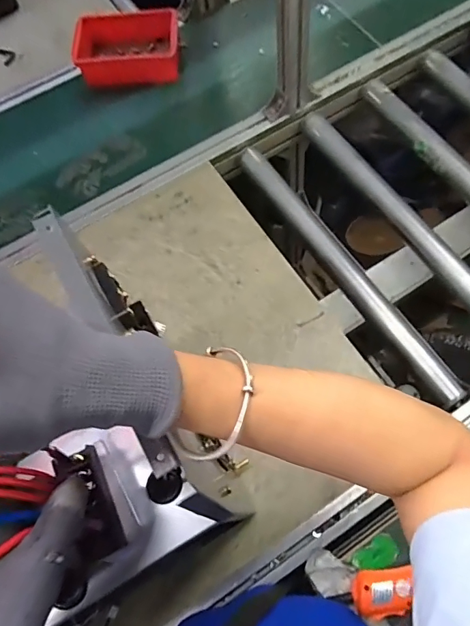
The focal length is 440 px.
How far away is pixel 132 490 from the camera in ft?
1.247

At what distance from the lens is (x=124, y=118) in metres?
0.894

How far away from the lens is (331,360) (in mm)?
661

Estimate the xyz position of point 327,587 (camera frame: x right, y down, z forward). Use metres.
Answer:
(0.113, 0.337, 0.517)

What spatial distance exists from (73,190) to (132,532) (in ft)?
2.110

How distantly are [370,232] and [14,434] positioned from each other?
149.2cm

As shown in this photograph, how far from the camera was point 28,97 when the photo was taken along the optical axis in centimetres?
94.5

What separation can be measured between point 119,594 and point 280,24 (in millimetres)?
863

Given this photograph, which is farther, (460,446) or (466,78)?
(466,78)

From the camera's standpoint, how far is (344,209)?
1620 millimetres

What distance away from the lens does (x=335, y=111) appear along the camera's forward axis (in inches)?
35.70

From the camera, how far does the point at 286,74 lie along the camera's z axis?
0.800m

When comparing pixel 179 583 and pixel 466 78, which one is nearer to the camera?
pixel 179 583

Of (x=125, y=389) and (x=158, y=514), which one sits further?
(x=158, y=514)

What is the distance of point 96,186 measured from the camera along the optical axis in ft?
2.763

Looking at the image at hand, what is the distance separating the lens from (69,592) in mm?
351

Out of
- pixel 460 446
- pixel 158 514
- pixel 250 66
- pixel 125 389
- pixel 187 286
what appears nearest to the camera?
pixel 125 389

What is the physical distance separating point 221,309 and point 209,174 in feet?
0.869

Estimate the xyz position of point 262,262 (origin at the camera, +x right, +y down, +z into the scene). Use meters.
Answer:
(0.047, -0.081, 0.736)

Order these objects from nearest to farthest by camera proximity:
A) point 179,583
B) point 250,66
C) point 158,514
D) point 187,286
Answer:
point 158,514 < point 179,583 < point 187,286 < point 250,66

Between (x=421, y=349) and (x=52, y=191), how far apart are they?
0.687 metres

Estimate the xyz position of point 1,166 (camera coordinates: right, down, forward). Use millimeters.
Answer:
(-448, -282, 926)

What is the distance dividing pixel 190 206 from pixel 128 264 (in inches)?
6.02
